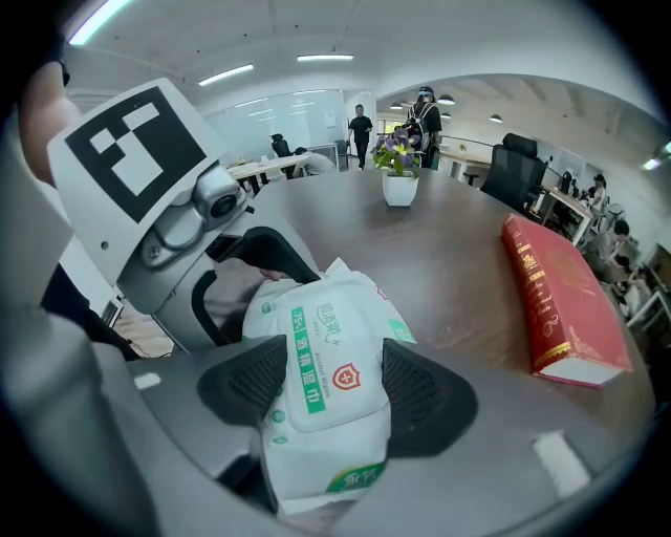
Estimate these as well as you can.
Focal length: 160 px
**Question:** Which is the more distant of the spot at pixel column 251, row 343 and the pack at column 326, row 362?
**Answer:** The pack at column 326, row 362.

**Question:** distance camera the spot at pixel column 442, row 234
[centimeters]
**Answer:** 25 cm.

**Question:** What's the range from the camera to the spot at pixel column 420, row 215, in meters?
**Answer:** 0.31 m.

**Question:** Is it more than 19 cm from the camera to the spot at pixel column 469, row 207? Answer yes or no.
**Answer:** Yes.

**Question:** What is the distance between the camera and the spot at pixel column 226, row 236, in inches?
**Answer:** 4 in.

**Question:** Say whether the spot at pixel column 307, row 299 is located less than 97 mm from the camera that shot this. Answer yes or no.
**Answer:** No.

